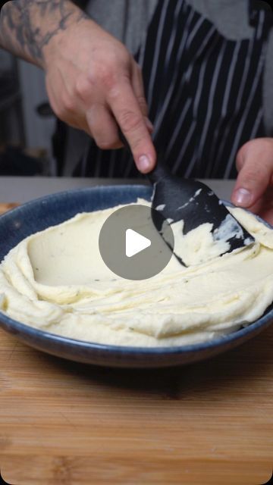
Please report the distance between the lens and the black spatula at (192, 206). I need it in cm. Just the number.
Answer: 71.1
